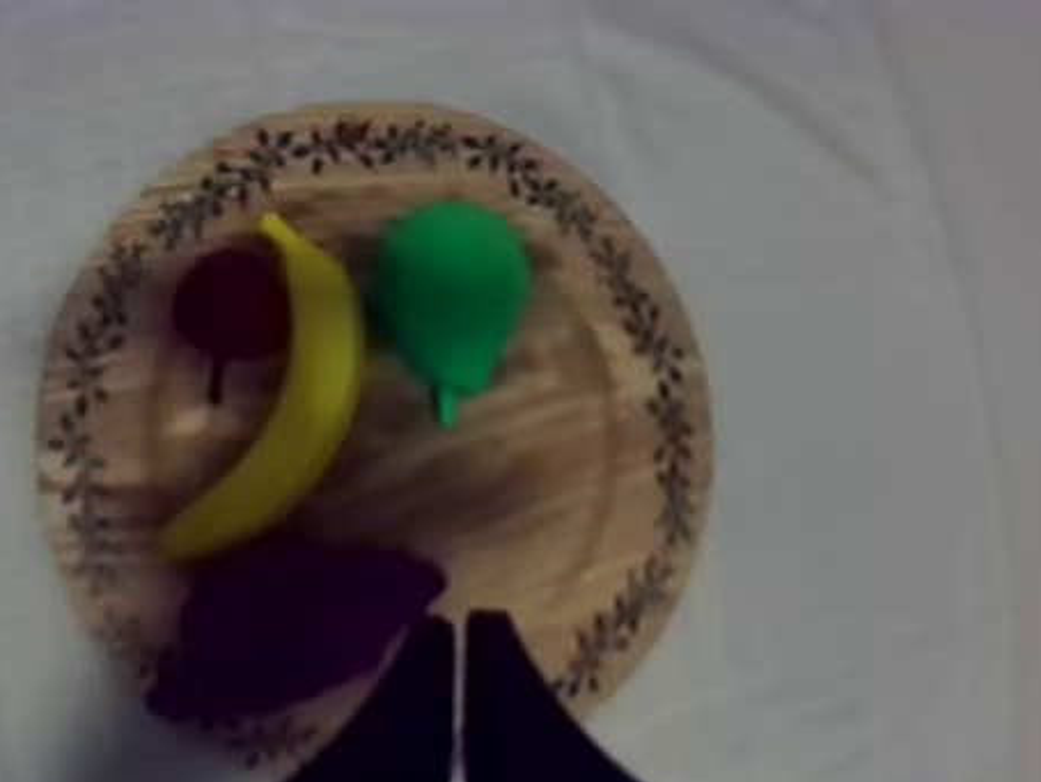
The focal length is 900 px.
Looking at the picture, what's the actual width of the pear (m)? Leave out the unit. 0.070
